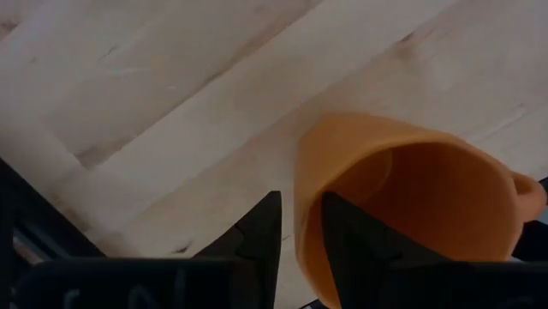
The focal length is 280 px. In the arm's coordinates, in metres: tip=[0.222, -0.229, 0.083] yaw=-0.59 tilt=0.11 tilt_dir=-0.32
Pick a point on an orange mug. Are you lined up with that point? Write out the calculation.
Orange mug: pixel (413, 188)
Going straight down, the gripper lands at: (276, 140)
Offset right in the picture: about 0.082 m
Offset up in the picture: about -0.022 m
Picture right, in the arm's axes = (cos(yaw), sin(yaw)) = (cos(-0.59), sin(-0.59)) = (0.831, -0.556)
Picture up, in the arm's axes = (-sin(yaw), cos(yaw)) = (0.556, 0.831)
Move = offset right * picture right + offset up * picture up = 0.082 * (0.831, -0.556) + (-0.022) * (0.556, 0.831) = (0.056, -0.064) m
Goal = tip + move = (0.222, -0.229) + (0.056, -0.064) = (0.278, -0.293) m
Length of the move = sqrt(0.056^2 + (-0.064)^2) = 0.085 m
Lined up (within 0.02 m)? 0.085 >= 0.02, so no
